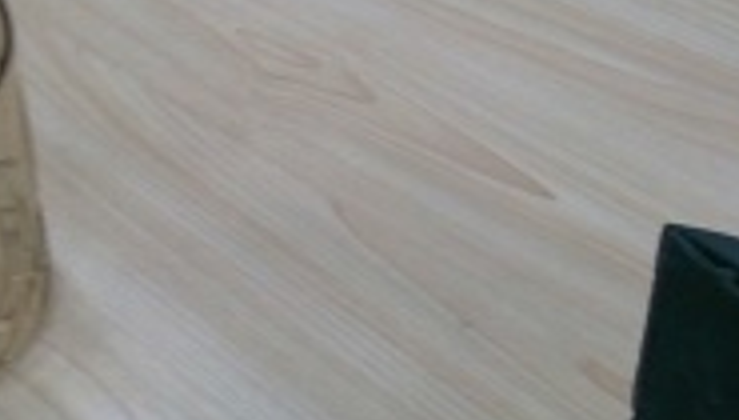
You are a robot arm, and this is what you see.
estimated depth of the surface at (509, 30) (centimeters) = 36.2
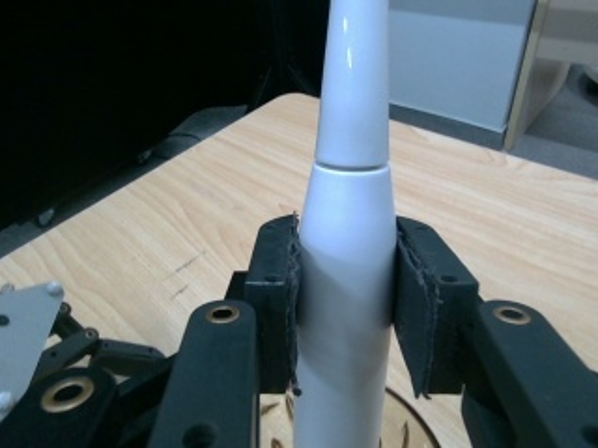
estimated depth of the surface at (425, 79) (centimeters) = 139.3
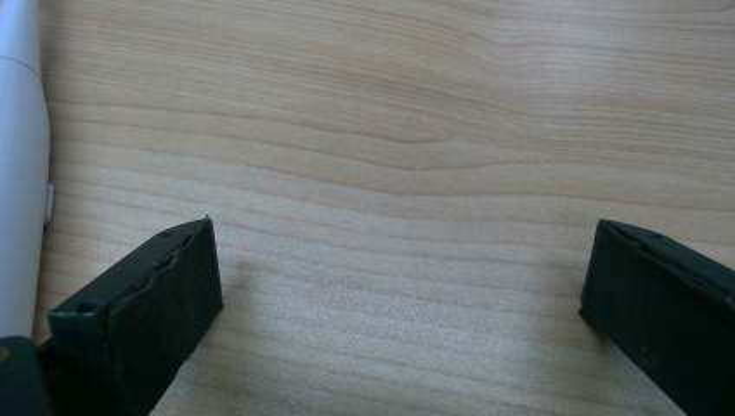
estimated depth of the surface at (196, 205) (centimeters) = 10.9
